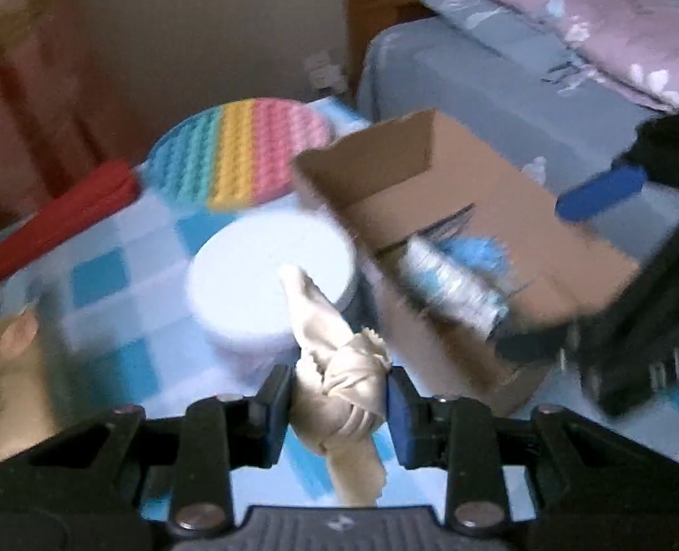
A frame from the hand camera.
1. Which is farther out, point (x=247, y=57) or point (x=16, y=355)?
point (x=247, y=57)
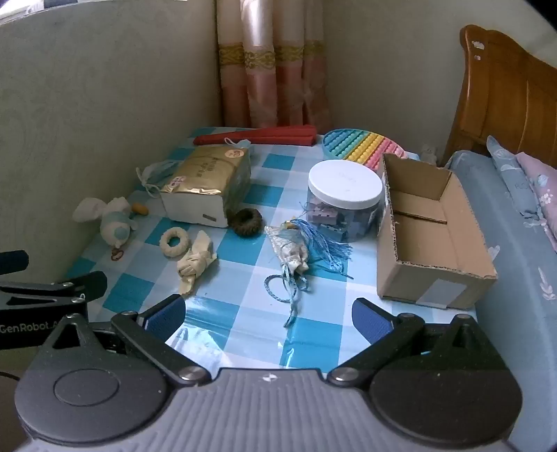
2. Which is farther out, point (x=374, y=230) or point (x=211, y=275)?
point (x=374, y=230)
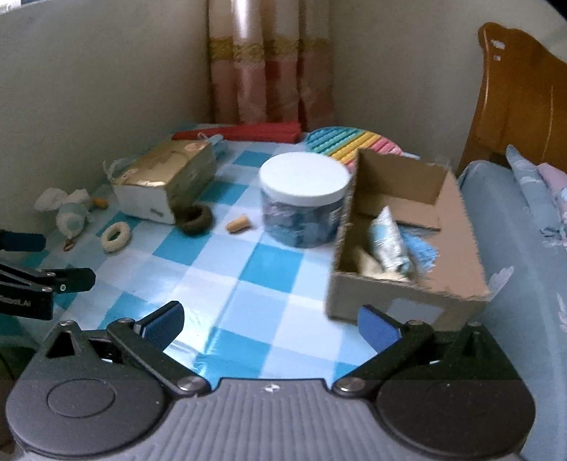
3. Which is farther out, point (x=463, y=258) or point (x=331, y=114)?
point (x=331, y=114)
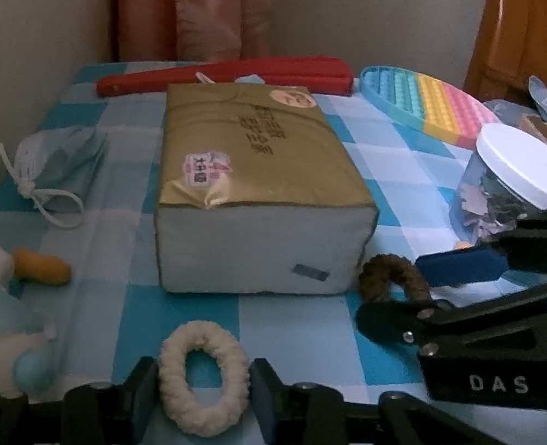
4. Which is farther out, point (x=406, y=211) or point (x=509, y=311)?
point (x=406, y=211)
